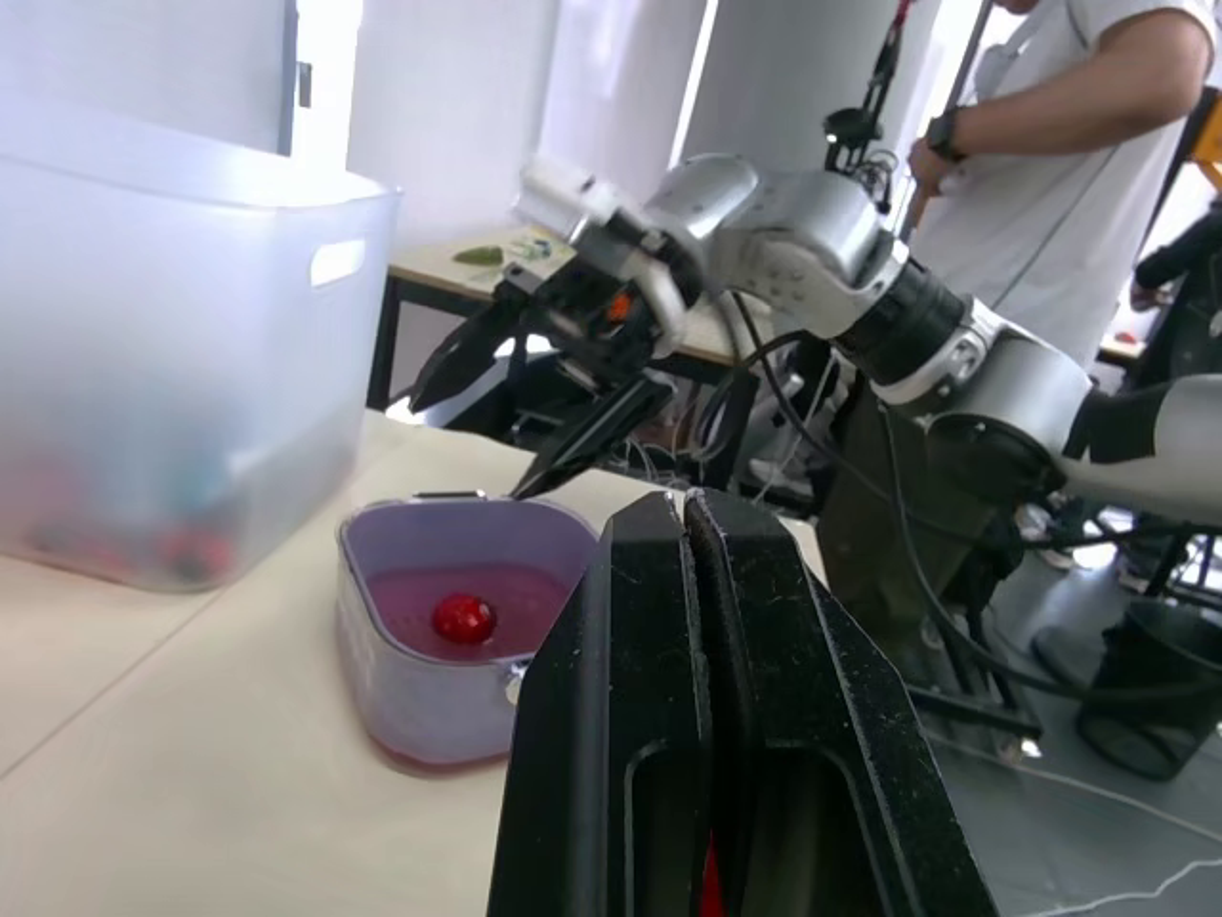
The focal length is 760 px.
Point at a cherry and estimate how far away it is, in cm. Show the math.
Pixel: (464, 619)
Opposite edges: (433, 611), (493, 626)
Apparent span = sqrt((493 - 433)**2 + (626 - 611)**2) = 62 px
Real span ~ 3.2 cm
Depth = focal length * real span / apparent span = 760 * 3.2 / 62 = 39.2 cm
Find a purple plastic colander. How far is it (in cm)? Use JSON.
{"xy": [434, 698], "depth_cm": 31.7}
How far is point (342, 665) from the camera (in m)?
0.405
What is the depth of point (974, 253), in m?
1.002
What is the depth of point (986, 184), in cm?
98.3
